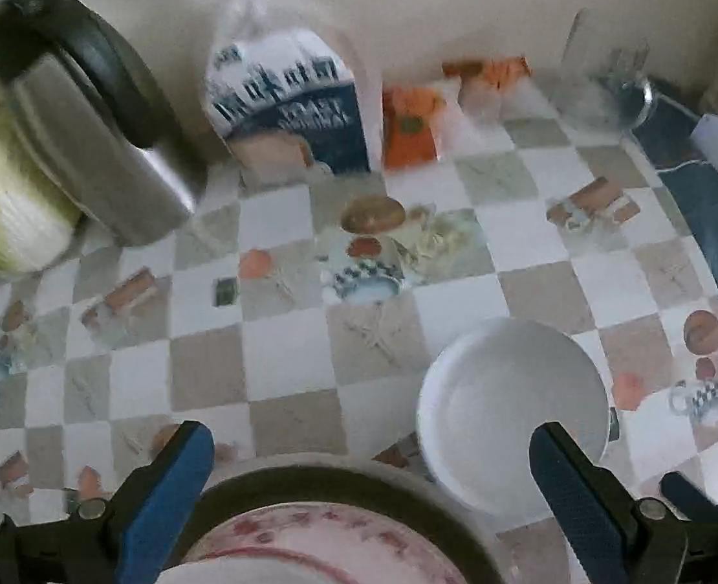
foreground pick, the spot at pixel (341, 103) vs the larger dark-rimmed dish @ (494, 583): The larger dark-rimmed dish @ (494, 583).
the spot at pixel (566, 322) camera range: 10.6 inches.
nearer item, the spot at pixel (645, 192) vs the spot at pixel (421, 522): The spot at pixel (421, 522).
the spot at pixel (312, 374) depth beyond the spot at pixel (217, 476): 3.2 inches.
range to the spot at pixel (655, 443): 8.6 inches.
